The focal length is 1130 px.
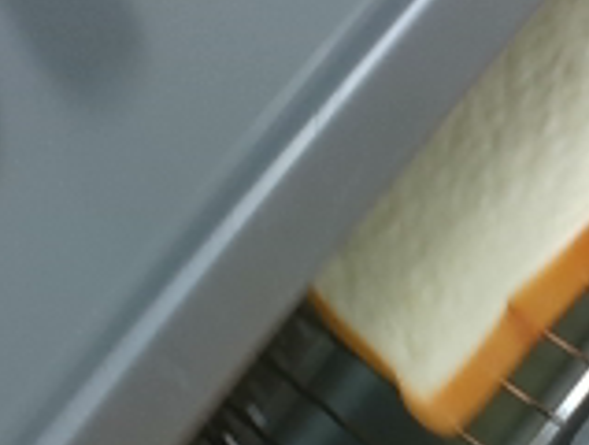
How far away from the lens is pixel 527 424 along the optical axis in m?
0.30

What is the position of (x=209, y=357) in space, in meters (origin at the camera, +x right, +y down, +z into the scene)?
(-0.017, 0.028, 0.230)

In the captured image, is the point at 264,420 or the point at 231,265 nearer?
the point at 231,265

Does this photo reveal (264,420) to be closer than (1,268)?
No

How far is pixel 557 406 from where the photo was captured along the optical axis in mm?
298

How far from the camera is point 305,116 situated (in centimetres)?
23.0

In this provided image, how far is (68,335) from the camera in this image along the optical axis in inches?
9.05

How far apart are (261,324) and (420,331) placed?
0.08 metres

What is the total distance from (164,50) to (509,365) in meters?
0.12

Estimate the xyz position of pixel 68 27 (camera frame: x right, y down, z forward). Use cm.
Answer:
(-5.4, -4.6, 27.5)

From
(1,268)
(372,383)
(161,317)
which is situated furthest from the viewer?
(372,383)

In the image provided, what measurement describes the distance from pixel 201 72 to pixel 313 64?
0.03 metres

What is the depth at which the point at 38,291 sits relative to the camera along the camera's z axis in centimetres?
23.9

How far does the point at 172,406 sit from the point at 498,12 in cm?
10.7

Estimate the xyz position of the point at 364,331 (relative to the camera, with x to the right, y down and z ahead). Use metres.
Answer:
(0.019, 0.030, 0.307)

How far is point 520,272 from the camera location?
29.5 centimetres

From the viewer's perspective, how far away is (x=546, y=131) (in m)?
0.31

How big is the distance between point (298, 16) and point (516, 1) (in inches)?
1.83

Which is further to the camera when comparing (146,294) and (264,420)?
(264,420)

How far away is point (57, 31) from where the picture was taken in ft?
0.91

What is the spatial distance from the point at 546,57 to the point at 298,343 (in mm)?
136

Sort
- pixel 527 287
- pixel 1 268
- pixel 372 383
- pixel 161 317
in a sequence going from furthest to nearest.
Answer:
pixel 372 383 > pixel 527 287 > pixel 1 268 > pixel 161 317

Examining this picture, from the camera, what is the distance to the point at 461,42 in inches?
9.40
